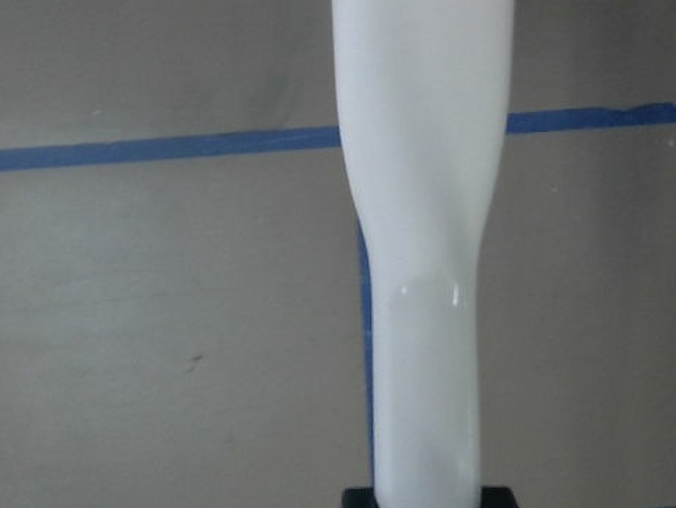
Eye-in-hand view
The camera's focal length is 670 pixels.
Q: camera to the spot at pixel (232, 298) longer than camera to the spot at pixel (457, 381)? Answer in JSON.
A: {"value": true}
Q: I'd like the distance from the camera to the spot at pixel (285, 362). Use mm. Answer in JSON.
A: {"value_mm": 359}
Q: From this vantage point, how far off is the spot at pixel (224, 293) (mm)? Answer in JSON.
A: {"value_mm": 346}
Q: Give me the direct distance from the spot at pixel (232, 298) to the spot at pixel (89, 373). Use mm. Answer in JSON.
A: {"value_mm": 88}
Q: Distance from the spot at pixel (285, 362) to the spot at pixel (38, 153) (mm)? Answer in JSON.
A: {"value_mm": 156}
